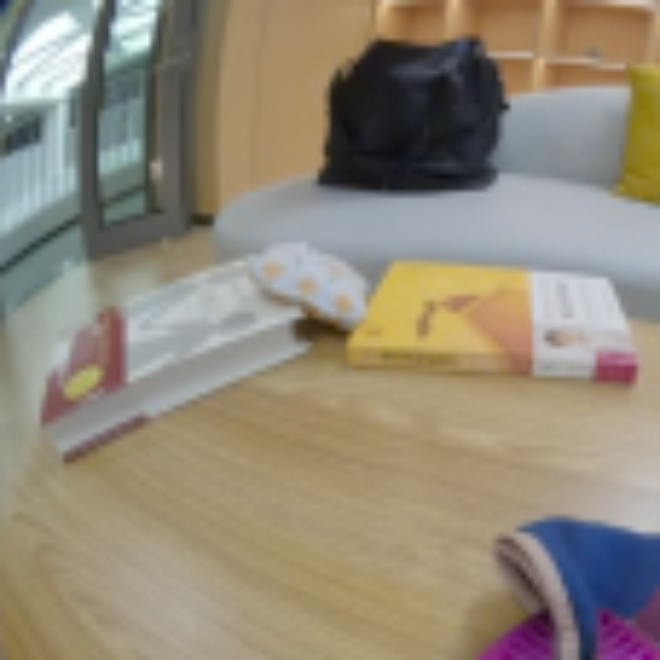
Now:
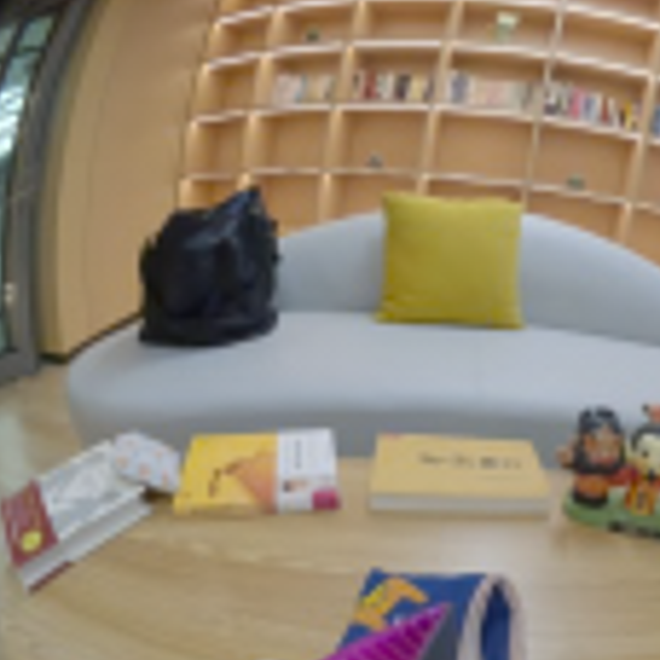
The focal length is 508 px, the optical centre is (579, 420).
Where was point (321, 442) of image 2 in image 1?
[598, 291]
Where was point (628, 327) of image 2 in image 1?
out of view
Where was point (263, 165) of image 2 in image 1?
hidden
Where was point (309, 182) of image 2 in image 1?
[521, 66]
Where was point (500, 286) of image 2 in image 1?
out of view
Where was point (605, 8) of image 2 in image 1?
out of view
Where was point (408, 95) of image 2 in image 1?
out of view
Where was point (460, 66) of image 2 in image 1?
out of view
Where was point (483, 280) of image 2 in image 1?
out of view
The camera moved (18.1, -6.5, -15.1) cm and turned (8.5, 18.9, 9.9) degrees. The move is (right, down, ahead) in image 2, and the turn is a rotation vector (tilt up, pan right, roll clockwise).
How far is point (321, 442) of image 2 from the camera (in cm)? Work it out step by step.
In image 1: (598, 291)
Lens distortion: too large to triangulate
Depth ≈ 57.8 cm
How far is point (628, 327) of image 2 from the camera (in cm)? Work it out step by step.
In image 1: out of view, so can't triangulate
Depth ≈ 154.6 cm
